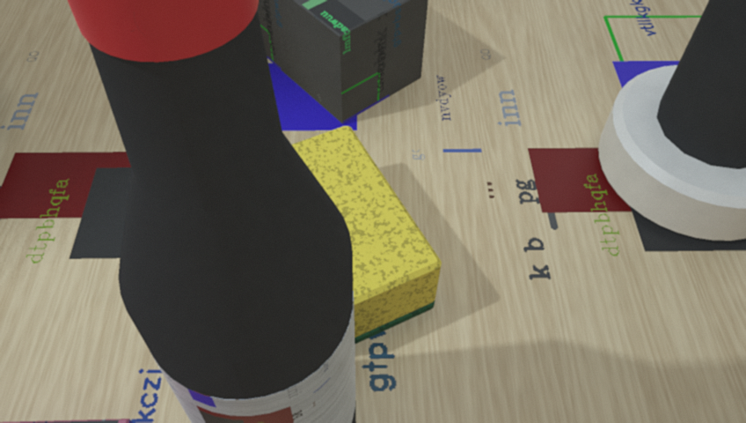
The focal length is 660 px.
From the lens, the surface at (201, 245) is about 0.135 m away.
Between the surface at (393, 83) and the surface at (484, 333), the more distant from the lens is the surface at (393, 83).
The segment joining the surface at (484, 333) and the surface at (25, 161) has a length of 0.270 m.
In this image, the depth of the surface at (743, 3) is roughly 0.274 m.
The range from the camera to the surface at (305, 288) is 0.152 m.
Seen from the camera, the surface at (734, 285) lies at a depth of 0.329 m.
